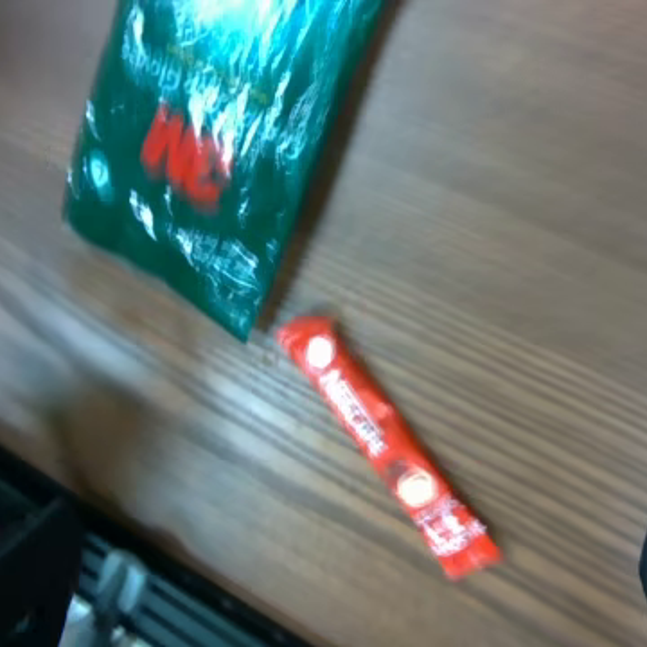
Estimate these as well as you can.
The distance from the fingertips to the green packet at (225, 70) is 25.0 centimetres.
